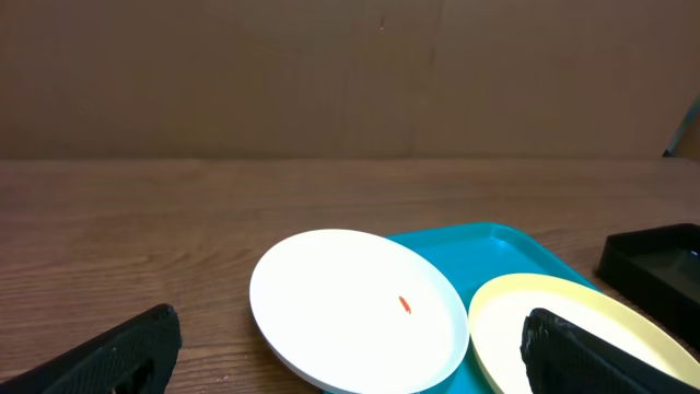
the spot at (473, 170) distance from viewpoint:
66.3 cm
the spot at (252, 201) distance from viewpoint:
47.8 cm
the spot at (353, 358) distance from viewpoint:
27.4 cm
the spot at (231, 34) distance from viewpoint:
50.3 cm
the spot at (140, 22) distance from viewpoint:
47.1 cm
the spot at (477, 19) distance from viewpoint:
58.0 cm
